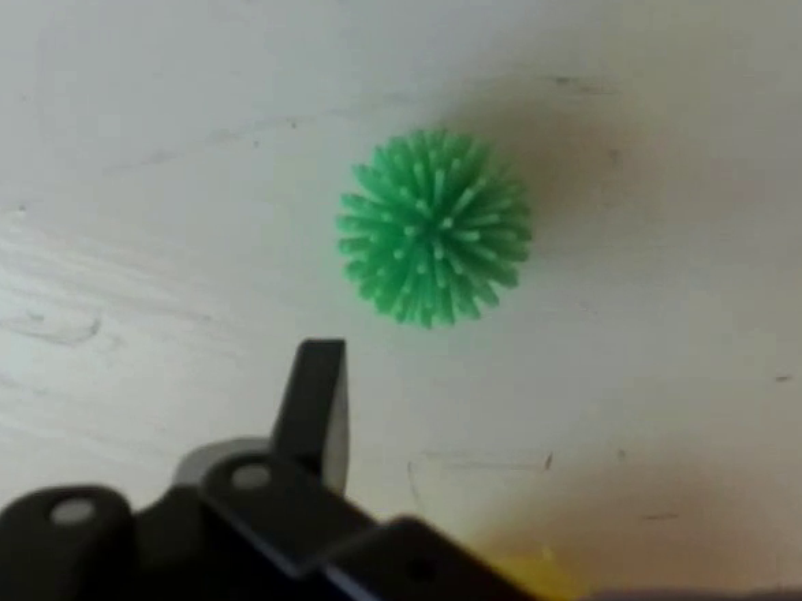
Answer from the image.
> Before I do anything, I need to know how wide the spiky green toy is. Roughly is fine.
0.04 m
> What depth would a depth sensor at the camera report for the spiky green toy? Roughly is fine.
0.19 m
